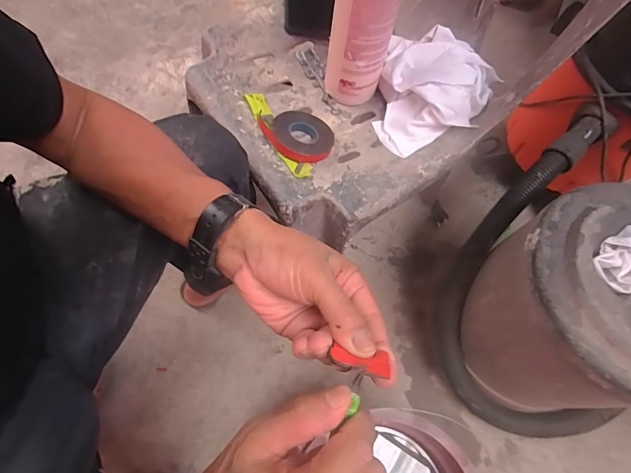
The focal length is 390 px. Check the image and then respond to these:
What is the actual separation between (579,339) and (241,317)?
589 millimetres

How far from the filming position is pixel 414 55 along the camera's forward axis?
536mm

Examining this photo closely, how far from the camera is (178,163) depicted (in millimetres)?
335

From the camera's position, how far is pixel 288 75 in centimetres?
58.1

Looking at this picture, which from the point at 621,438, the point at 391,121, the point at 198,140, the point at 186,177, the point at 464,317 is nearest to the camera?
the point at 186,177

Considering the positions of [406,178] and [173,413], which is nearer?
[406,178]

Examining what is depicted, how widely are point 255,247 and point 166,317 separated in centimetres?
59.2

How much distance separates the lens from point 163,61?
1.028 m

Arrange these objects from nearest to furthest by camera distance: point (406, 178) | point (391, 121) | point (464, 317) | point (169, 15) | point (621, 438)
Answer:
point (406, 178), point (391, 121), point (464, 317), point (621, 438), point (169, 15)

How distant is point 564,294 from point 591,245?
8.3 cm

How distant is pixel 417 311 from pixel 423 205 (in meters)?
0.259

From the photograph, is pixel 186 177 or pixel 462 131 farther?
pixel 462 131

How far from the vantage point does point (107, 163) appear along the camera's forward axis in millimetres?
333

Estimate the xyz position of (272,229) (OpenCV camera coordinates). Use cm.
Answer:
(-3.2, -0.5, 29.2)

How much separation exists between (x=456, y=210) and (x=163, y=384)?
0.736 metres

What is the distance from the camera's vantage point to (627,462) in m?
0.744

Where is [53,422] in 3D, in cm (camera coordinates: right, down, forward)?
(-25.3, 17.9, 37.7)

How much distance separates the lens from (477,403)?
2.354ft

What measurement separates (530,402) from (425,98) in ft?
1.748

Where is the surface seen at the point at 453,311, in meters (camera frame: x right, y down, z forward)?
(0.249, 0.135, 0.705)

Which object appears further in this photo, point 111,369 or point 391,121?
point 111,369

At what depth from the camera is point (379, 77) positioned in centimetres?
55.1

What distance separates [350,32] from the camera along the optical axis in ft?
1.518
